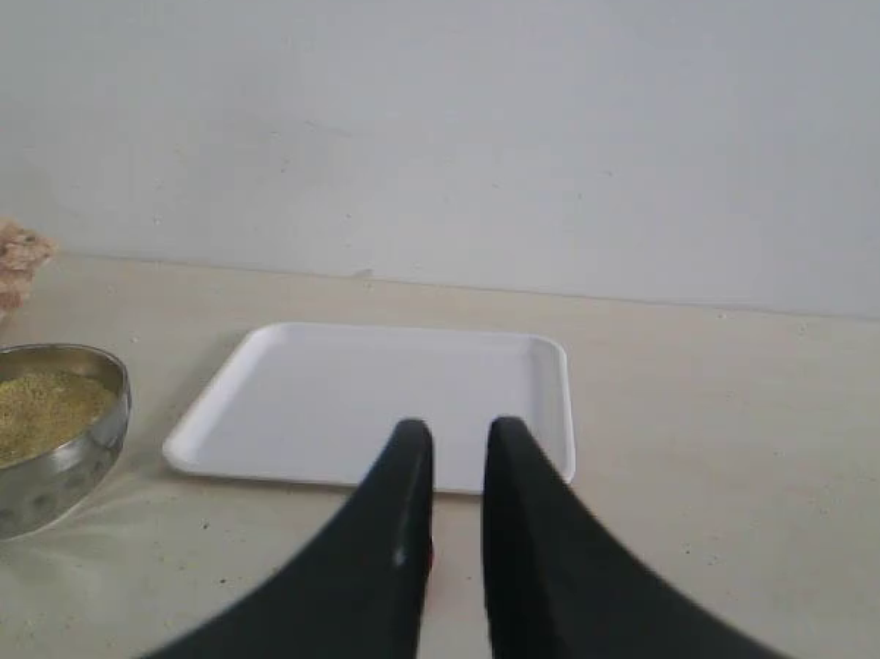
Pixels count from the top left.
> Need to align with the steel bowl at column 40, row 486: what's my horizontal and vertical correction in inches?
8.4 in left; 6.2 in down.
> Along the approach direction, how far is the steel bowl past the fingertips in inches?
8.3 in.
